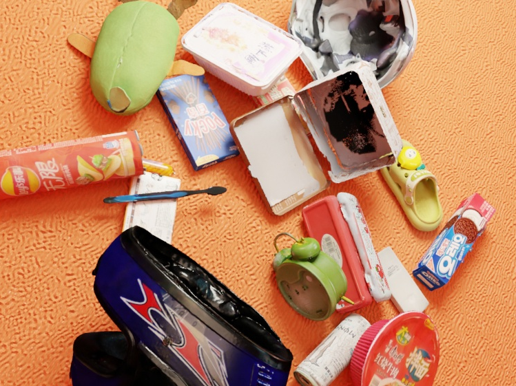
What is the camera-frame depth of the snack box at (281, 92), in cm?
113.2
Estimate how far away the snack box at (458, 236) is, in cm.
120.6
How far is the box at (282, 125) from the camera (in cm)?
108.7
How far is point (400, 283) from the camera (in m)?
1.14
